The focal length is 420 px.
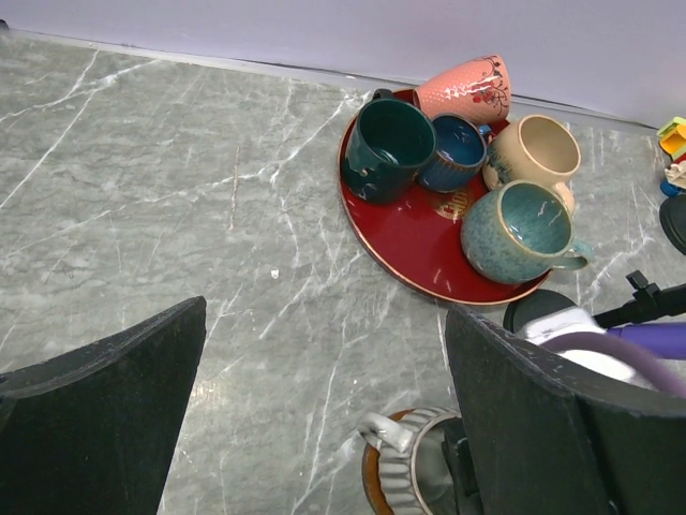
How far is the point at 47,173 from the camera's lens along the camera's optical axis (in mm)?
414

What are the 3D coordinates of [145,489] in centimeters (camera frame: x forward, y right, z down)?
(10.5, -5.0, 5.8)

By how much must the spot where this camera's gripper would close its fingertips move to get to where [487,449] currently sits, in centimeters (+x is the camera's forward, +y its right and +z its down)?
(-4.4, 4.3, 3.0)

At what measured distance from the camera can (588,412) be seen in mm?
62

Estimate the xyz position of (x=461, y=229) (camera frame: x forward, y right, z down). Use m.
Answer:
(0.481, 0.138, -0.036)

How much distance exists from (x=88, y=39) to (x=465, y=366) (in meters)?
0.595

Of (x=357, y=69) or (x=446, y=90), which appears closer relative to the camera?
(x=446, y=90)

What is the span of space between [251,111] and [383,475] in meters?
0.418

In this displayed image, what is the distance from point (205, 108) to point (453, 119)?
11.54 inches

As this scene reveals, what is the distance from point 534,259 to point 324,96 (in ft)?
1.073

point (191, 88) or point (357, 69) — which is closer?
point (191, 88)

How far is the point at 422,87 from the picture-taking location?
51.7 cm

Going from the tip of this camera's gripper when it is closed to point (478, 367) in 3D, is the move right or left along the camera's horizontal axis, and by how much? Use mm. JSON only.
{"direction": "right", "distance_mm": 43}

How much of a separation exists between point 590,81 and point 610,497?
72.8 centimetres

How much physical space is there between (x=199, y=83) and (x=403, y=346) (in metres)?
0.389

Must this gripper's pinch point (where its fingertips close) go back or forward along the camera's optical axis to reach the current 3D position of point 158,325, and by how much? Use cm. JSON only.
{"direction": "back", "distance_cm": 3.5}

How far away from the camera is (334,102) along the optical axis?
54.3 cm

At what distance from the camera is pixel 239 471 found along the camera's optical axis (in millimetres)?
357

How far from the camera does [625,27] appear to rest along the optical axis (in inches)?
21.21

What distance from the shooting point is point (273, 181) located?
47.5cm

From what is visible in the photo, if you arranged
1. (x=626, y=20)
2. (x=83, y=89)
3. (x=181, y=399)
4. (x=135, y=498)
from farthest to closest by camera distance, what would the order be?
1. (x=626, y=20)
2. (x=83, y=89)
3. (x=181, y=399)
4. (x=135, y=498)

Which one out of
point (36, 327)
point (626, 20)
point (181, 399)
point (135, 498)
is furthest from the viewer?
point (626, 20)

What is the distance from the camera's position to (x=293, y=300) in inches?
16.82

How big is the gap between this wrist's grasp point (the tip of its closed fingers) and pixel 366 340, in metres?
0.290

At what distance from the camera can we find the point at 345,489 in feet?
1.221

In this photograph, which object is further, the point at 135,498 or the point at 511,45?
the point at 511,45

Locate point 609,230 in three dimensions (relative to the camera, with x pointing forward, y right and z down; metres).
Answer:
(0.582, 0.375, -0.042)
